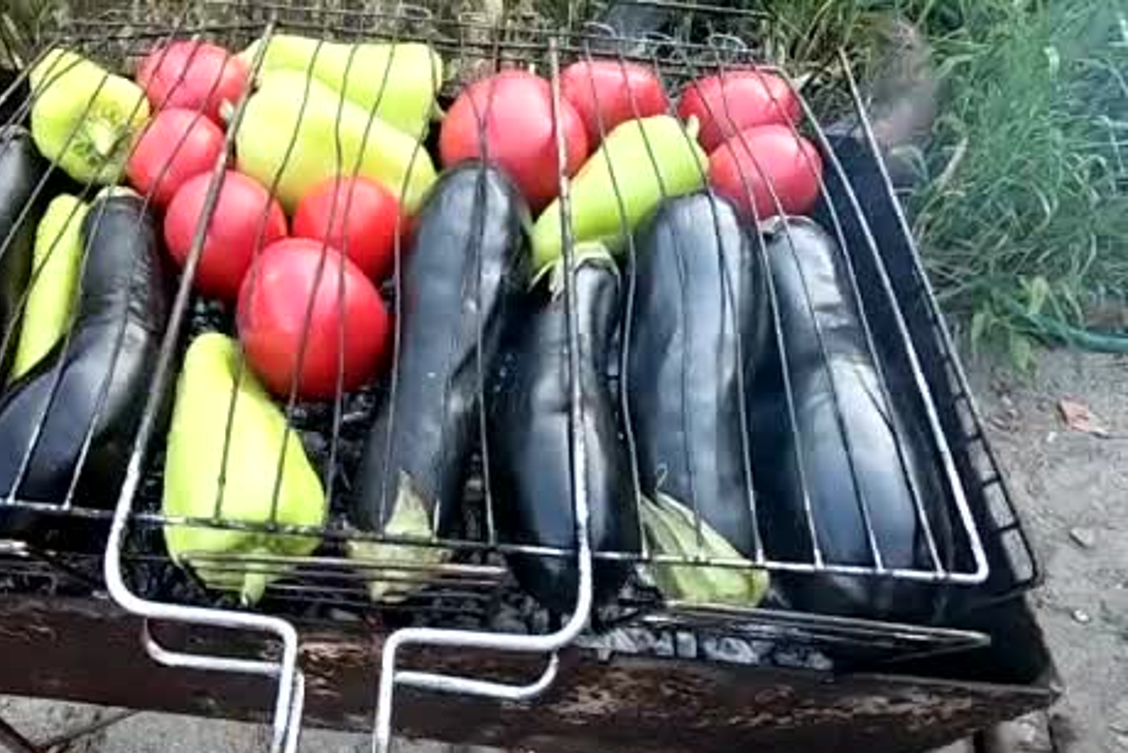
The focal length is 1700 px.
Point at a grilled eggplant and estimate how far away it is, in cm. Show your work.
Location: (437, 369)
Endpoints: (383, 599), (491, 168)
Span in the image = √((491 − 383)² + (599 − 168)²) = 444 px
Actual span ≈ 19.6 cm
Distance = focal length × actual span ÷ span in the image = 1700 × 19.6 ÷ 444 = 75.0 cm
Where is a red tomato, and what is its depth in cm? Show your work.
Location: (310, 324)
Endpoints: (270, 246), (349, 388)
Span in the image = √((349 − 270)² + (388 − 246)²) = 162 px
Actual span ≈ 7.2 cm
Distance = focal length × actual span ÷ span in the image = 1700 × 7.2 ÷ 162 = 75.6 cm
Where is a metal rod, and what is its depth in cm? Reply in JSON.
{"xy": [15, 741], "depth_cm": 95.5}
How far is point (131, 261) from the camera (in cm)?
79.6
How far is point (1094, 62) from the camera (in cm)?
124.5
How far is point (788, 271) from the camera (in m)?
0.786
